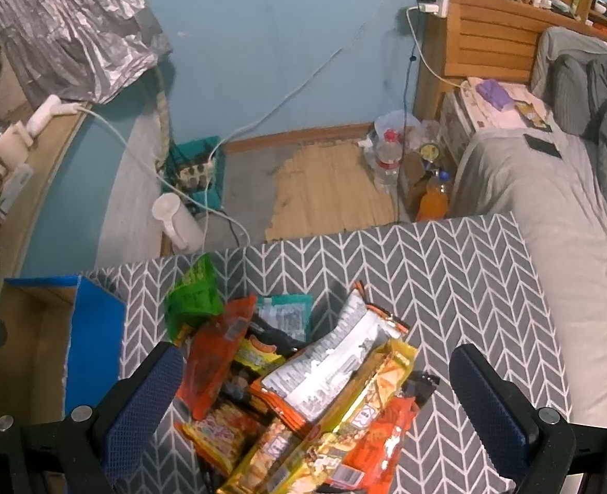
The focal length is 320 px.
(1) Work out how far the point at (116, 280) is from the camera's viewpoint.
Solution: approximately 42.6 centimeters
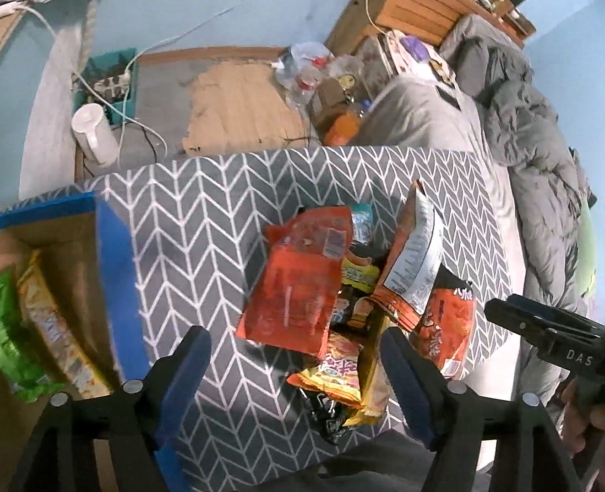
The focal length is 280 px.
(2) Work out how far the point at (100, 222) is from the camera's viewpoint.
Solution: approximately 15.4 centimeters
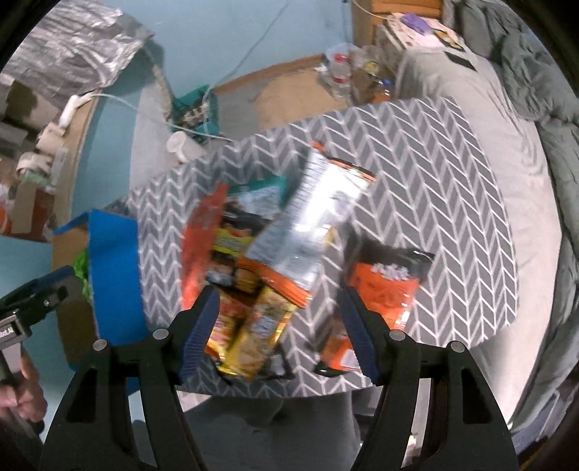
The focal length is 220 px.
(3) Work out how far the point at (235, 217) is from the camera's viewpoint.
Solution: approximately 25.3 centimeters
